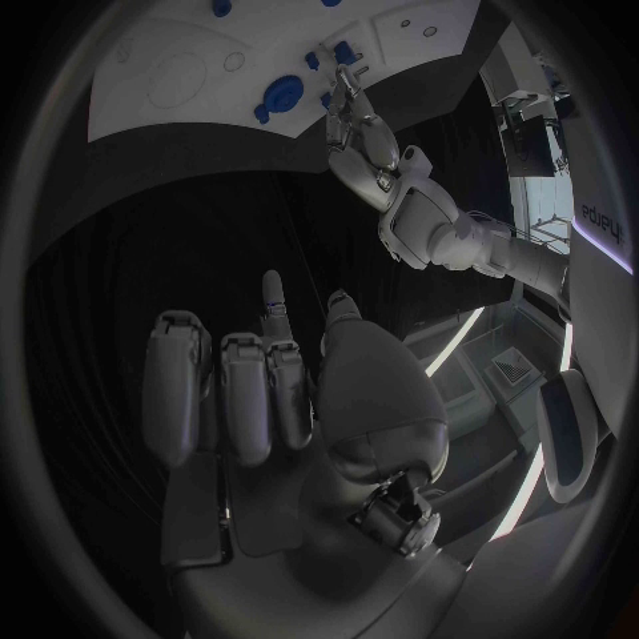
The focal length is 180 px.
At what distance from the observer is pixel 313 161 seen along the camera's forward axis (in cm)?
53.5

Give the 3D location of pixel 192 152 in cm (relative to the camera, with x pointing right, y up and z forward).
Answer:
(-19.8, 21.3, 19.5)

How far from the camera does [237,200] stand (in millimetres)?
632

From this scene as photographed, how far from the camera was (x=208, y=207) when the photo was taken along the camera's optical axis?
56.5 cm

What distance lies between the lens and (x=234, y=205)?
0.630 metres

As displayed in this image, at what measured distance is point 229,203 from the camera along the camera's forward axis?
614mm

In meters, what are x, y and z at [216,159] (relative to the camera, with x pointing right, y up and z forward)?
(-0.188, 0.241, 0.252)

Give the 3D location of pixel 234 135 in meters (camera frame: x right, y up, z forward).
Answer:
(-0.138, 0.249, 0.222)

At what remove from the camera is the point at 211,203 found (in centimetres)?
56.8

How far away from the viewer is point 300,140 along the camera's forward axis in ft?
1.161

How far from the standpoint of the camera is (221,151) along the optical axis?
24.1 cm

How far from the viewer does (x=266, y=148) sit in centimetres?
32.0
